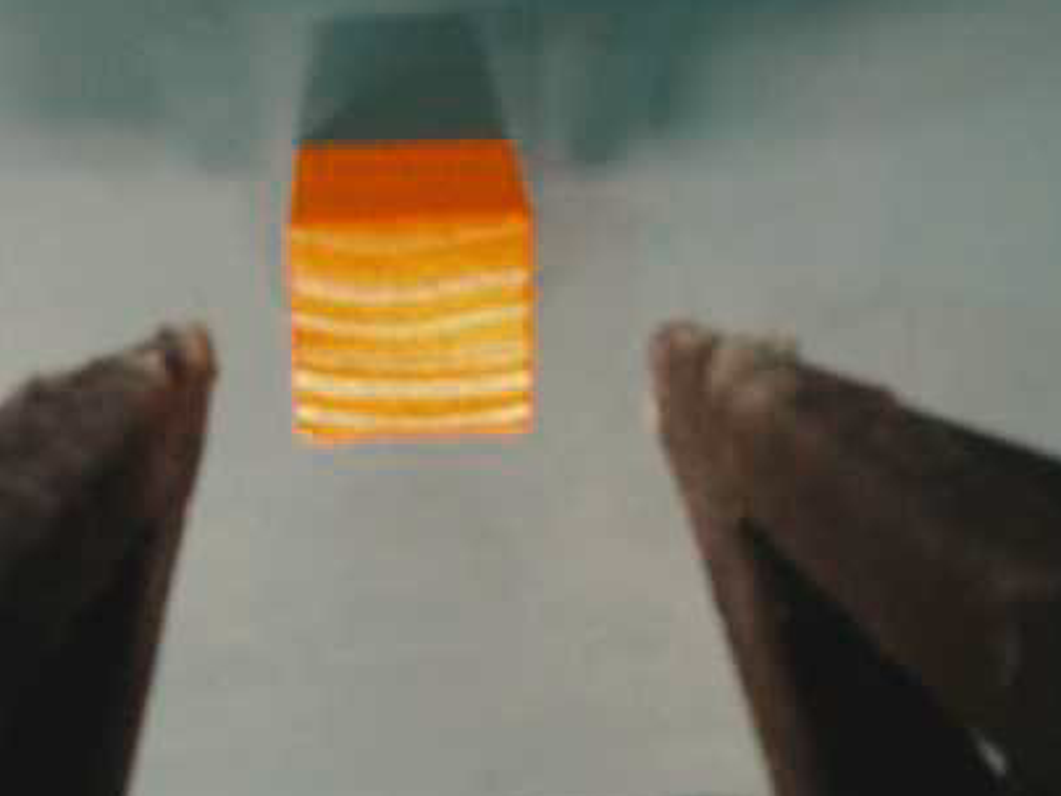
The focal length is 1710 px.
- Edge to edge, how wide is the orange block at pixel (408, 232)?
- 1.0 inches
